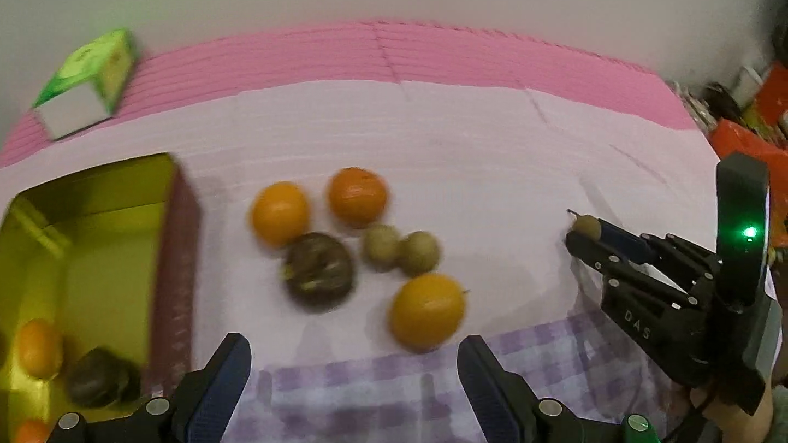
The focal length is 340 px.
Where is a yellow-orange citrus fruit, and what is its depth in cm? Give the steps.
Location: (279, 210)
Edges: (253, 230), (306, 197)
Size in the image = √((306 − 253)² + (230 − 197)²) = 62 px
Physical size ≈ 3.5 cm
Distance = focal length × physical size / size in the image = 340 × 3.5 / 62 = 19.2 cm
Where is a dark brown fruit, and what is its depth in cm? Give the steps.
Location: (319, 266)
Edges: (306, 233), (330, 305)
Size in the image = √((330 − 306)² + (305 − 233)²) = 76 px
Physical size ≈ 4.2 cm
Distance = focal length × physical size / size in the image = 340 × 4.2 / 76 = 18.8 cm
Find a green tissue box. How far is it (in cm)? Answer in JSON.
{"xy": [82, 94], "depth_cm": 23.4}
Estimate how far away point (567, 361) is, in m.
0.170
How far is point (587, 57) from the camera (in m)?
0.388
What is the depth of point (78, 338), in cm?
16.3
